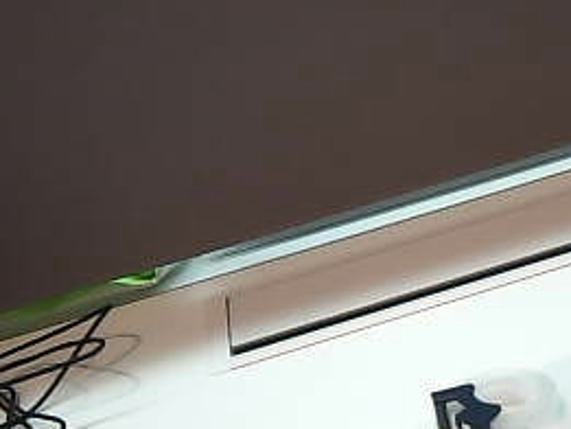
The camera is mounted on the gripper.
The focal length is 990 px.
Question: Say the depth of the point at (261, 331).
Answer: 60.4 centimetres

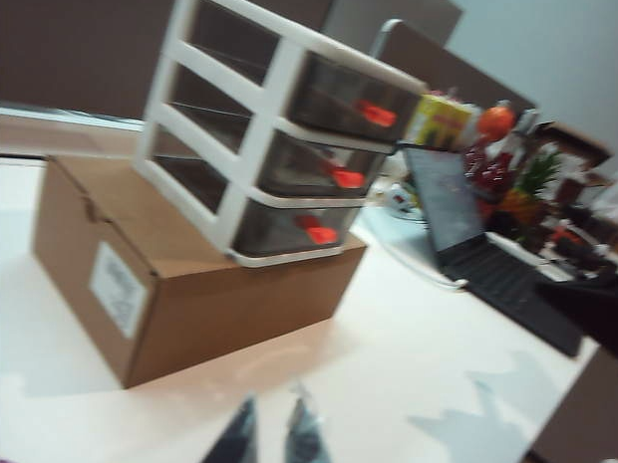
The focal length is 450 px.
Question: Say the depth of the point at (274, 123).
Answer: 29.5 centimetres

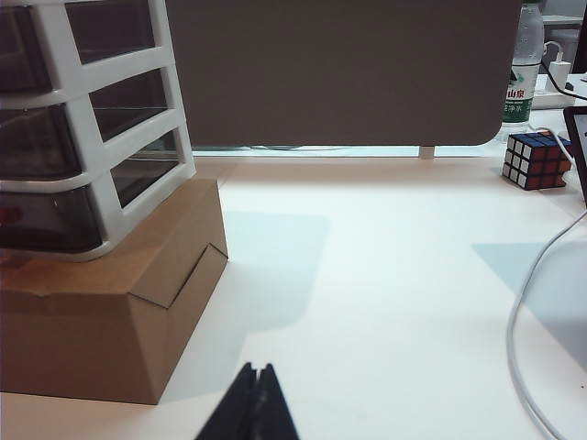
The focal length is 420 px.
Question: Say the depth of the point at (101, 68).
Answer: 26.2 centimetres

